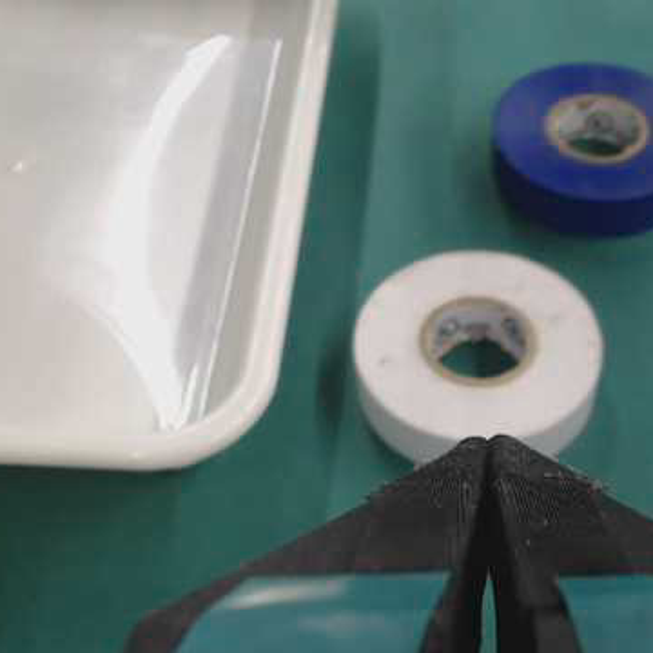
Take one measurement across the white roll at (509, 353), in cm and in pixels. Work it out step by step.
True span ≈ 7.5 cm
Endpoints: (354, 360), (603, 350)
Apparent span = √((603 − 354)² + (360 − 350)²) = 249 px
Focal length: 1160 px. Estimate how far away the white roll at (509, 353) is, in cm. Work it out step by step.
Distance = focal length × true span ÷ apparent span = 1160 × 7.5 ÷ 249 = 34.9 cm
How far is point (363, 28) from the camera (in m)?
0.473
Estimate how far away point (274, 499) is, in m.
0.336
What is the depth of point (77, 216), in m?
0.399
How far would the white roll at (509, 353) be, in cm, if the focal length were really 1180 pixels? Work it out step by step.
Distance = focal length × true span ÷ apparent span = 1180 × 7.5 ÷ 249 = 35.5 cm
